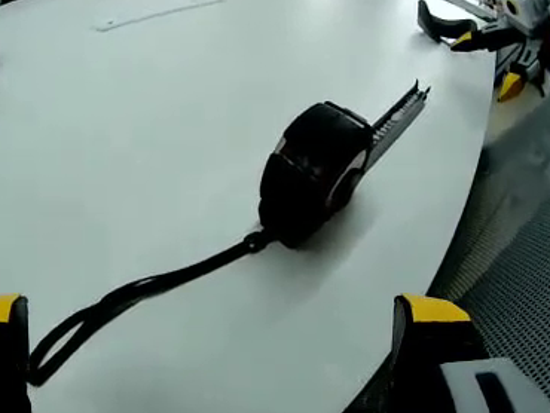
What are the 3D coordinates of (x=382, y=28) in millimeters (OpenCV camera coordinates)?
(268, -392, 615)

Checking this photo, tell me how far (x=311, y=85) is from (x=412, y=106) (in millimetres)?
135

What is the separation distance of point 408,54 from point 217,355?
60.3cm

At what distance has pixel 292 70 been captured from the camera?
0.39 metres

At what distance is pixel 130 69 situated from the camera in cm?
34.2

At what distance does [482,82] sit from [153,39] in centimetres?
65.7

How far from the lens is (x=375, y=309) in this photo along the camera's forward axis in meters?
0.20

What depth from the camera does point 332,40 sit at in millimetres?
498

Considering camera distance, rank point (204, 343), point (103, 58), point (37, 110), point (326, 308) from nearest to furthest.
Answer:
point (204, 343) → point (326, 308) → point (37, 110) → point (103, 58)

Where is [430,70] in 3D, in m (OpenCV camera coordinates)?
(0.304, -0.236, 0.500)

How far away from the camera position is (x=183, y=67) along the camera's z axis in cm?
35.8

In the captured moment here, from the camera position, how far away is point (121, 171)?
0.24 metres

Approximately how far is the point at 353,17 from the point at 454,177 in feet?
1.74

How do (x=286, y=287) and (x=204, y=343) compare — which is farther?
(x=286, y=287)

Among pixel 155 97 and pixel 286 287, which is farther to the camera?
pixel 155 97

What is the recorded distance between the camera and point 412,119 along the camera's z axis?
36.0 cm

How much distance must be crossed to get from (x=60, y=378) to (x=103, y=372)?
0.03 meters

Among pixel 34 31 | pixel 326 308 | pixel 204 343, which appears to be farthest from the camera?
pixel 34 31

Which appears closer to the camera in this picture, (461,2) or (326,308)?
(326,308)

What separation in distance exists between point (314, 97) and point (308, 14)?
1.218 feet

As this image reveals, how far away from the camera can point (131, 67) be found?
0.34 meters

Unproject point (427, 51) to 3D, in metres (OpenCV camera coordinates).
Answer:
(0.355, -0.320, 0.579)

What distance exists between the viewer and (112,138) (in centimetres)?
25.8
